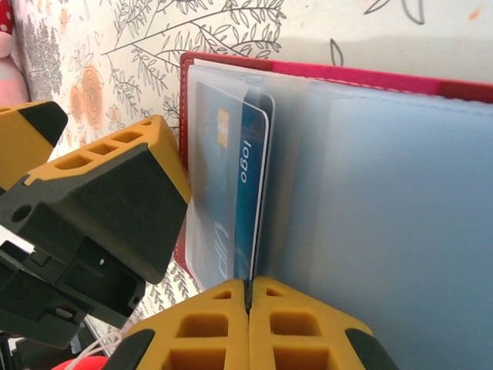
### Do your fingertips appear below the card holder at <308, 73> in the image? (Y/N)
Y.

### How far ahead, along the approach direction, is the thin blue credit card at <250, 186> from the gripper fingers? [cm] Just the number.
2.3

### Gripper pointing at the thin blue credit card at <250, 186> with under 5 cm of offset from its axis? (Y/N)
Y.

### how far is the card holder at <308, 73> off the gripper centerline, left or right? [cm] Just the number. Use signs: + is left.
-1.7

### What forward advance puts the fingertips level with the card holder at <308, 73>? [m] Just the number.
0.025

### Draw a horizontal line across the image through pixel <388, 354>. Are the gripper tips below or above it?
Above.

